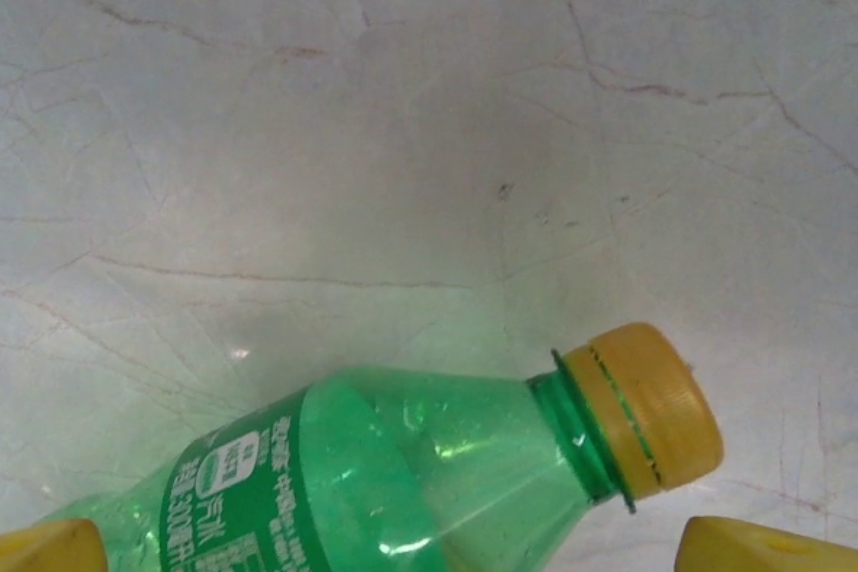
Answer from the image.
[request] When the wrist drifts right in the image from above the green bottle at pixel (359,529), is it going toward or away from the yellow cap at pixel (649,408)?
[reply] toward
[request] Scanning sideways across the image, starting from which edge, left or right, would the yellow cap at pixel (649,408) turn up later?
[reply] left
